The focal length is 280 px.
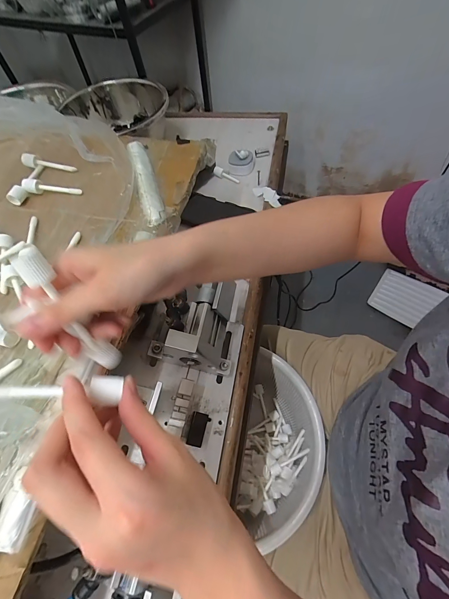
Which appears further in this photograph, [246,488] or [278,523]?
[246,488]

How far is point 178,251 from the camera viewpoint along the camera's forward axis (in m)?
0.209

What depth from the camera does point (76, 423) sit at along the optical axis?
0.149 meters

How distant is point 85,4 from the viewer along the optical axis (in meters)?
0.917

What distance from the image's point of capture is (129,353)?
360 millimetres

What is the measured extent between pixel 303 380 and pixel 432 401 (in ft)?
1.111

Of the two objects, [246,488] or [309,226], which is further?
[246,488]

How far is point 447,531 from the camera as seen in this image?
17.8 centimetres

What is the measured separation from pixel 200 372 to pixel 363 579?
1.118ft

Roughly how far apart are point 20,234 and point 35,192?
69 millimetres

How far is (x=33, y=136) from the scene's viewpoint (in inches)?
18.42

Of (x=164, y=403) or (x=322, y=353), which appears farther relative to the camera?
(x=322, y=353)

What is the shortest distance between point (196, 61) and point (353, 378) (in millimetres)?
1447

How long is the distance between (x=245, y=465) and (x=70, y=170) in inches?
23.62

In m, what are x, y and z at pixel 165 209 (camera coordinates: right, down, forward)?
(-0.076, -0.116, 0.367)

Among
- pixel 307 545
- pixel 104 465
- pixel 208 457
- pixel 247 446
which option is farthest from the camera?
pixel 247 446

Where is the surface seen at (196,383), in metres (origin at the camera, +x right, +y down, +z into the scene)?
(-0.037, 0.111, 0.368)

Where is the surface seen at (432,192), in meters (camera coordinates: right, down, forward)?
(0.171, -0.087, 0.231)

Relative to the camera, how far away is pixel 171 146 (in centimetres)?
44.4

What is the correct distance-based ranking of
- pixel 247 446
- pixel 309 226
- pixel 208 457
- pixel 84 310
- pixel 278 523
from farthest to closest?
pixel 247 446
pixel 278 523
pixel 208 457
pixel 309 226
pixel 84 310

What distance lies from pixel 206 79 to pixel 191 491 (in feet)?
5.285

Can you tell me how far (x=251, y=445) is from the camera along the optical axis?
586mm

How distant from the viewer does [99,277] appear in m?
0.189
